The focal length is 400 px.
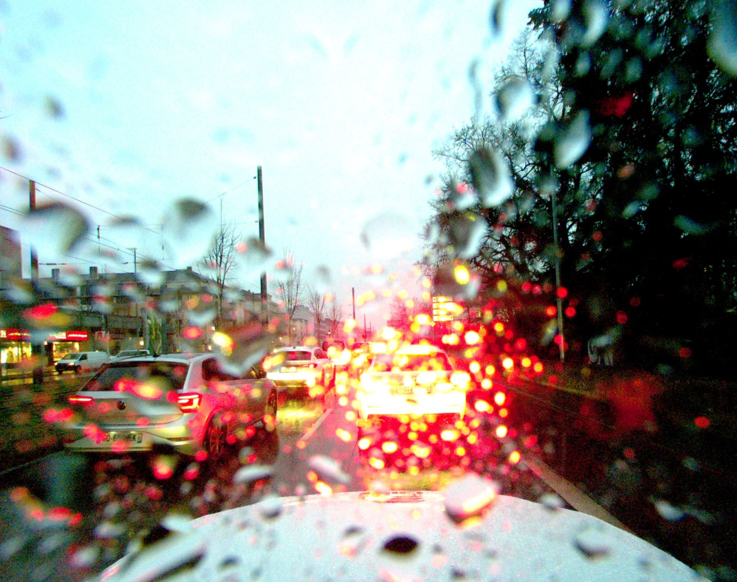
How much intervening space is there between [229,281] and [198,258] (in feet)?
4.59

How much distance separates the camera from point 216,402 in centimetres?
507

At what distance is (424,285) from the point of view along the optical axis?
3602cm

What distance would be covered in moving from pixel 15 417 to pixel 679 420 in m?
12.9

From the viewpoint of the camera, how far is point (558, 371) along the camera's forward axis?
413 inches

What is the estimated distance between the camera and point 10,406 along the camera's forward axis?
1054cm

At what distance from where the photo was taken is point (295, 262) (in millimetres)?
25575

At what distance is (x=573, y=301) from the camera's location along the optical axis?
43.5 feet

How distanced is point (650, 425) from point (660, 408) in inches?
13.0

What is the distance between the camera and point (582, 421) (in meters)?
7.12

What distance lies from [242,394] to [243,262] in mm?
9999

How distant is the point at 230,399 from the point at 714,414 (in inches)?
269

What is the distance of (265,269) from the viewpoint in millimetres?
19856

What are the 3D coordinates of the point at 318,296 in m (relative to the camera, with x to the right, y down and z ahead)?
(-4.25, 0.62, 35.10)

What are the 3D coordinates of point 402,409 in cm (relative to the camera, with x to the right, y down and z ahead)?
(53, 179, 599)

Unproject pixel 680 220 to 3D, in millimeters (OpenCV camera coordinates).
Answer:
(5509, -1211, 7043)

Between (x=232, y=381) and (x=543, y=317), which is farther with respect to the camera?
(x=543, y=317)

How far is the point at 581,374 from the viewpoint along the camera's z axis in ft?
30.4

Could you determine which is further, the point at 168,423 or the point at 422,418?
the point at 422,418

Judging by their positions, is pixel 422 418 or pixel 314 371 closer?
pixel 422 418

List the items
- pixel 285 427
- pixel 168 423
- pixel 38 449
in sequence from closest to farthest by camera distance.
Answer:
pixel 168 423, pixel 38 449, pixel 285 427

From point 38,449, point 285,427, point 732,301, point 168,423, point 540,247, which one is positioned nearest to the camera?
point 168,423

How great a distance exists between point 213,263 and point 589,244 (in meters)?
11.8
